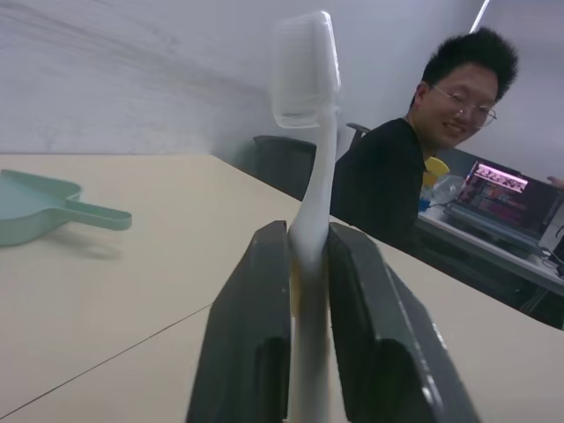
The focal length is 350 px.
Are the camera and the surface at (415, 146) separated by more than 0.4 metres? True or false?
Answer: true
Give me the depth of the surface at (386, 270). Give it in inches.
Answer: It's roughly 2.8 inches from the lens.
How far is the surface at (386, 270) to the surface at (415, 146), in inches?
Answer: 34.9 inches
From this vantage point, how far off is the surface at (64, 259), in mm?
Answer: About 348 millimetres from the camera.
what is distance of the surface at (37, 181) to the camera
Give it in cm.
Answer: It's roughly 42.6 centimetres from the lens.
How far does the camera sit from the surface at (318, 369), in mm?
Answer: The camera is 86 millimetres from the surface at (318, 369).
